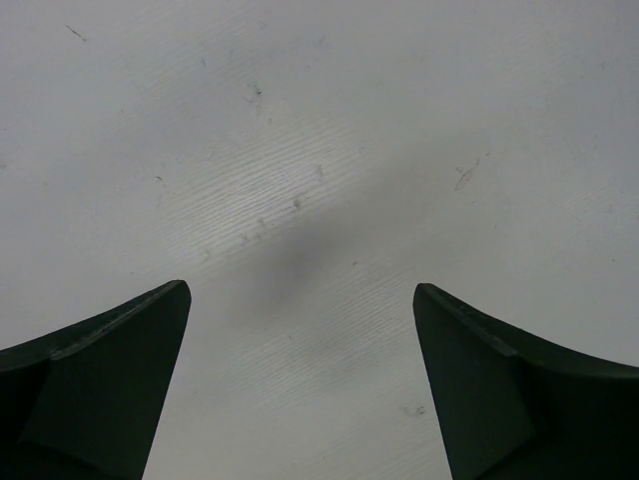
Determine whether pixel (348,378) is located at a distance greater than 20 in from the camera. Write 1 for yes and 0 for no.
0
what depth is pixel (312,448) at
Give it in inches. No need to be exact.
Around 12 in.
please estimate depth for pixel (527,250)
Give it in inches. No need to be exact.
Its depth is about 12 in.
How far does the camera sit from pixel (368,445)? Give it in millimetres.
Its depth is about 309 mm.
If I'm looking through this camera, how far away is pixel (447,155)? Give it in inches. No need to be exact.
Looks like 12 in.
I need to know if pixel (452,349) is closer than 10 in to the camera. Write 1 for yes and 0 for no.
1
